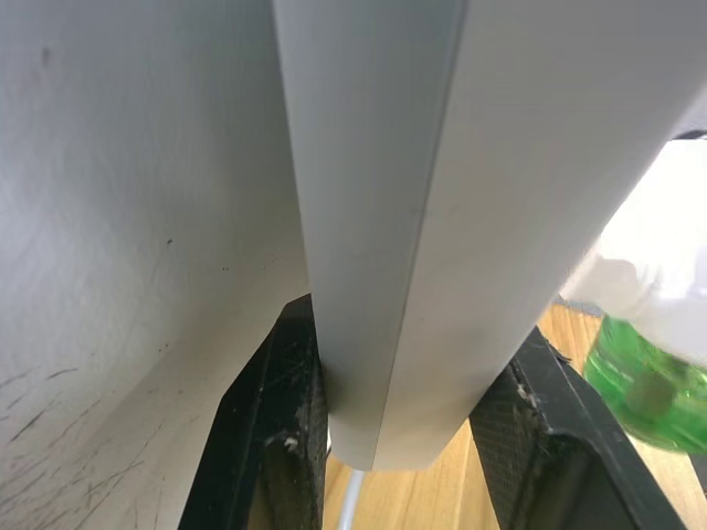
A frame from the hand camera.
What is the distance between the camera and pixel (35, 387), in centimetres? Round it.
I'd estimate 6 centimetres.
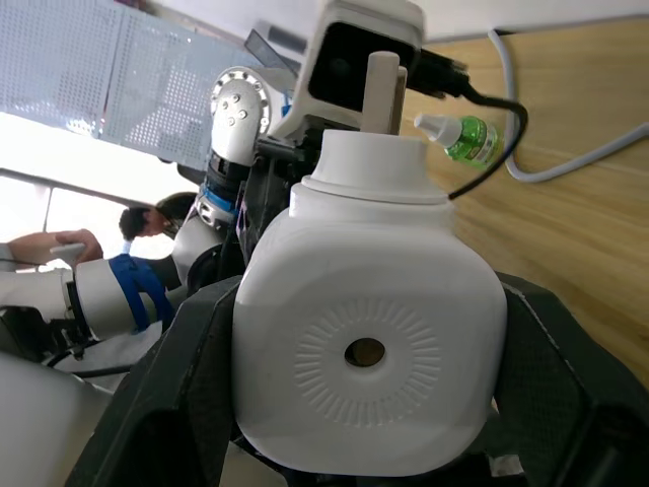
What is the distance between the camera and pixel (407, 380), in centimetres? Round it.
I'd estimate 8 centimetres.
